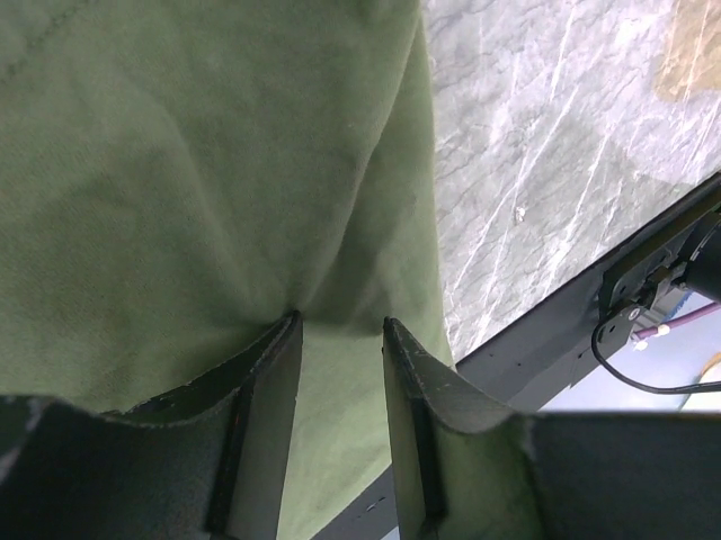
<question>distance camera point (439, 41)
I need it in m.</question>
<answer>0.129 m</answer>
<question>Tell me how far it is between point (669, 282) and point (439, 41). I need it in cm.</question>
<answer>27.2 cm</answer>
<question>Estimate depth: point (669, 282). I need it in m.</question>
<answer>0.305 m</answer>
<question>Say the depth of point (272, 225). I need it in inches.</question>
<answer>4.9 in</answer>
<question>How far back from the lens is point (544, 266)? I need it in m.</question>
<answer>0.230 m</answer>
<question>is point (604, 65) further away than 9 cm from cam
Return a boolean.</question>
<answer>true</answer>
